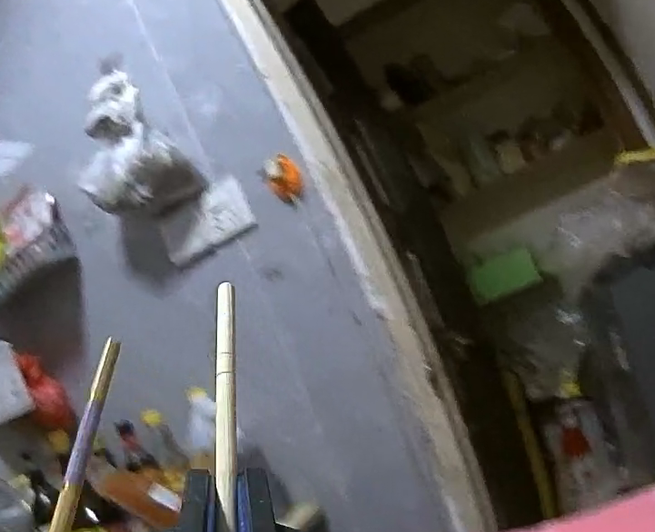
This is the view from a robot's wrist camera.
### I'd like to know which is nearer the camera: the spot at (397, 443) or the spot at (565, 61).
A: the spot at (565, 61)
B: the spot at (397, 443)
B

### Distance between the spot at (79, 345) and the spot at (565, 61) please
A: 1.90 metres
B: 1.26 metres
A

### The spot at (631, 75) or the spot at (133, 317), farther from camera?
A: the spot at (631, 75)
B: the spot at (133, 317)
A

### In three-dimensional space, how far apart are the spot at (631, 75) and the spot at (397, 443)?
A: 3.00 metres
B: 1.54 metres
B

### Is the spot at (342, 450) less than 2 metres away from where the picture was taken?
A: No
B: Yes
B

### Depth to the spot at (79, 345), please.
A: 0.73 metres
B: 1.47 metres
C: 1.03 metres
C

